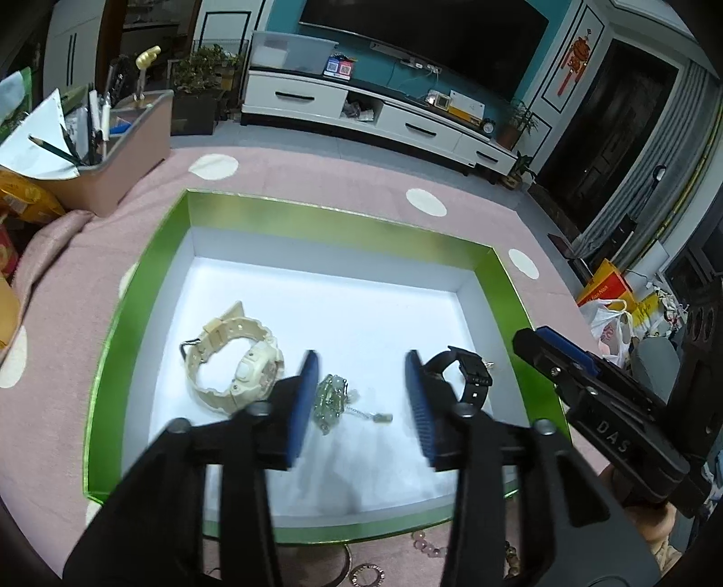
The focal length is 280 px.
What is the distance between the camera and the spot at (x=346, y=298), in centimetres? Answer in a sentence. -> In camera coordinates, the spot at (x=346, y=298) has a depth of 24.5 cm.
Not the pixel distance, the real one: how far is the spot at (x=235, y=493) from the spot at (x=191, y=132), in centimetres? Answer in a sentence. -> A straight line from the spot at (x=235, y=493) to the spot at (x=191, y=132) would be 173.1 cm long.
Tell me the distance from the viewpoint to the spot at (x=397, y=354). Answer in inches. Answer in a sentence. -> The spot at (x=397, y=354) appears at a camera distance of 8.8 in.
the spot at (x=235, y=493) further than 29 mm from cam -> Yes
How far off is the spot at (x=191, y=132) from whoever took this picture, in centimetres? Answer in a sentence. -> The estimated depth of the spot at (x=191, y=132) from the camera is 117.7 cm.
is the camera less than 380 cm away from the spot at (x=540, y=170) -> Yes
